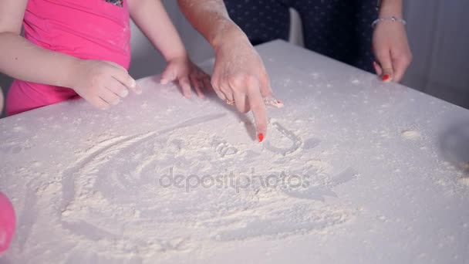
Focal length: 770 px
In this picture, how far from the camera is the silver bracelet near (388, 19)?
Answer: Its depth is about 1.34 meters.
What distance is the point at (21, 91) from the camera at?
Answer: Looks like 1.30 meters.
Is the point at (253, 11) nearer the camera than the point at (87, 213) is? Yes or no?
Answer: no
